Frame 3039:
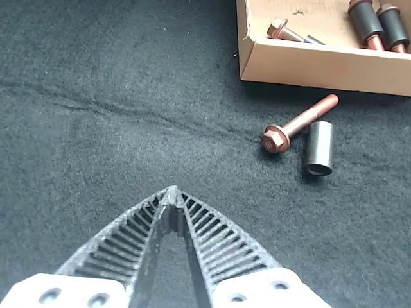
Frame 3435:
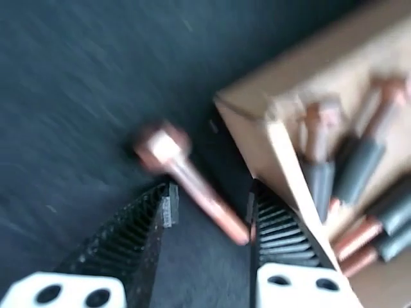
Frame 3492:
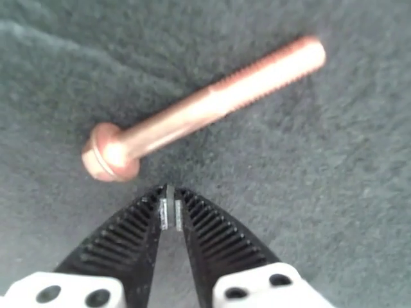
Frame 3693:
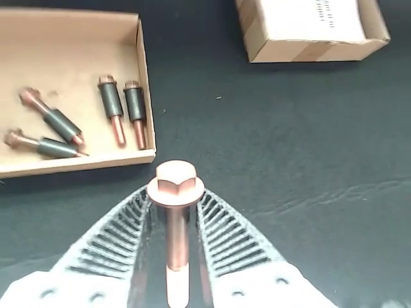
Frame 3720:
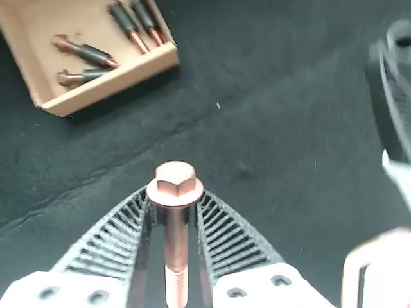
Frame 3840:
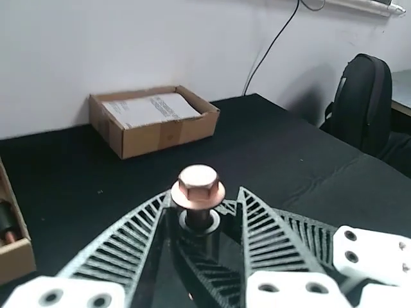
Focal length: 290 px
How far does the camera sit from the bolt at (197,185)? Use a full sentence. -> The bolt at (197,185) sits 11.0 centimetres from the camera.
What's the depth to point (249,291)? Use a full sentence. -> In this image, the depth of point (249,291) is roughly 7.2 centimetres.
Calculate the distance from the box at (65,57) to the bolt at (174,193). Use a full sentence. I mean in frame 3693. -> Measured in 3D, the distance from the box at (65,57) to the bolt at (174,193) is 24.1 centimetres.
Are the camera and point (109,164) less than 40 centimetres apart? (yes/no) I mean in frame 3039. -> yes
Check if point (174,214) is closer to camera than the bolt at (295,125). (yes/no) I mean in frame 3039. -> yes
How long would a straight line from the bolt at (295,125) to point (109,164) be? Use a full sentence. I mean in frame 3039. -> In the real scene, the bolt at (295,125) and point (109,164) are separated by 13.0 centimetres, point to point.
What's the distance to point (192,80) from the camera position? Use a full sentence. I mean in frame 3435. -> The camera sees point (192,80) at a depth of 13.1 centimetres.
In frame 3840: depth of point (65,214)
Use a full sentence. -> Point (65,214) is at a depth of 30.4 centimetres.
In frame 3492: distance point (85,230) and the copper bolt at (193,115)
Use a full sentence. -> In the real scene, point (85,230) and the copper bolt at (193,115) are separated by 11.7 centimetres, point to point.
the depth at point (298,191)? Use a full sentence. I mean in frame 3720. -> Measured from the camera, point (298,191) is 32.0 centimetres away.
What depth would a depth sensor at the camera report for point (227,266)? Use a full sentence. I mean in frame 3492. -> Along the camera's viewing axis, point (227,266) is 8.4 centimetres out.
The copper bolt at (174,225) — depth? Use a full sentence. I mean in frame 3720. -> By my estimate, the copper bolt at (174,225) is 12.3 centimetres from the camera.
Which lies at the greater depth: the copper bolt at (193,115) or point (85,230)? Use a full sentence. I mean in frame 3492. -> Between the copper bolt at (193,115) and point (85,230), the one lying at greater depth is point (85,230).
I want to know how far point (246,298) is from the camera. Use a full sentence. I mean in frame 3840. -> From where the picture was taken, point (246,298) is about 7.1 centimetres away.
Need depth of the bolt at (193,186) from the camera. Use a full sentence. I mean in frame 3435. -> The bolt at (193,186) has a depth from the camera of 13.7 centimetres.
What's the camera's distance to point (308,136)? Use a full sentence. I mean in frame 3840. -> Measured from the camera, point (308,136) is 59.6 centimetres away.
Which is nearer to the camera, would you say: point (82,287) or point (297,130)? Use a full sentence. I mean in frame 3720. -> Depth-wise, of point (82,287) and point (297,130), the nearer is point (82,287).
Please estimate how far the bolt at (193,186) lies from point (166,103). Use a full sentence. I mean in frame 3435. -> The real-world distance between the bolt at (193,186) and point (166,103) is approximately 4.0 centimetres.
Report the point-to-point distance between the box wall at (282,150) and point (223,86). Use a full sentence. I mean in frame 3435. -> From the box wall at (282,150) to point (223,86) it is 5.1 centimetres.
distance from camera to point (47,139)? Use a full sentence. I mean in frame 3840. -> Looking through the camera, point (47,139) is about 39.6 centimetres away.
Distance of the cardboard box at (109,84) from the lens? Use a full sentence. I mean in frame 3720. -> The estimated depth of the cardboard box at (109,84) from the camera is 33.1 centimetres.
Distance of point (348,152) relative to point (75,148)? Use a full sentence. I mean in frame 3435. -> The straight-line distance between point (75,148) and point (348,152) is 14.1 centimetres.
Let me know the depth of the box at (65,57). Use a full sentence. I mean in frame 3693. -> The distance between the lens and the box at (65,57) is 29.3 centimetres.
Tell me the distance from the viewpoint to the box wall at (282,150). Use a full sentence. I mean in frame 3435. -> The range from the camera to the box wall at (282,150) is 9.9 centimetres.
